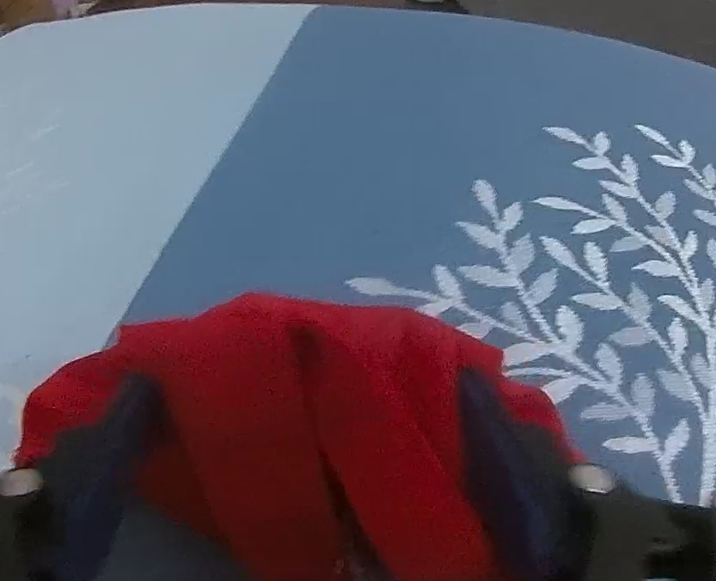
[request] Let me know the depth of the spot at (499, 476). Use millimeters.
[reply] 86 mm
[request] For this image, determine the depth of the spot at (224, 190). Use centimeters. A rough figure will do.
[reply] 17 cm
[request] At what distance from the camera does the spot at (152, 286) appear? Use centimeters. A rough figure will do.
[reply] 15 cm
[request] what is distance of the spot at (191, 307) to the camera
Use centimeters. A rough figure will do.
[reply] 15 cm
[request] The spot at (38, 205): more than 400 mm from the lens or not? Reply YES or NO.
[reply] NO
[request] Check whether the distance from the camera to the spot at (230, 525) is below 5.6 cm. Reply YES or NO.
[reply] NO
